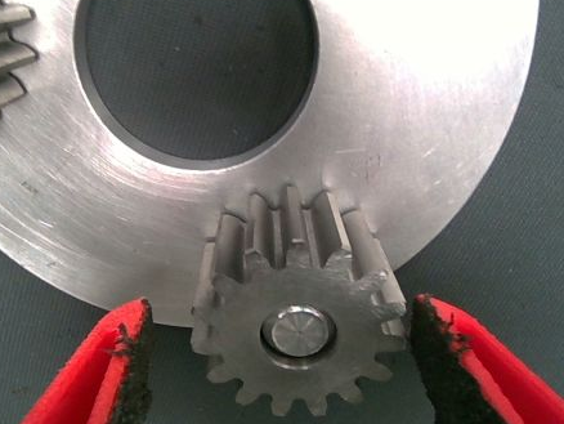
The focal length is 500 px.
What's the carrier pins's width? Maybe 0.013 m.
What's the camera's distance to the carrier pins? It's roughly 0.091 m from the lens.
